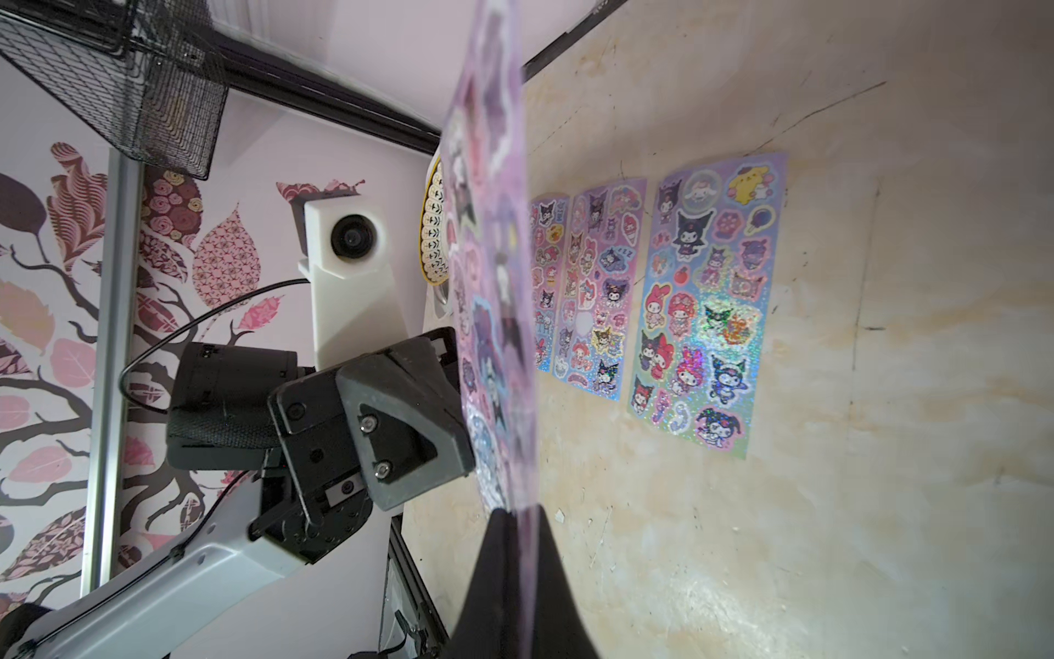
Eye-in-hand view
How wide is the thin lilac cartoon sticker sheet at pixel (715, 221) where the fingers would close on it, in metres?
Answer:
Looks like 0.084m.
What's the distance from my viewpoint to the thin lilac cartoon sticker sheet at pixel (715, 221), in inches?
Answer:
Roughly 9.6in from the viewpoint.
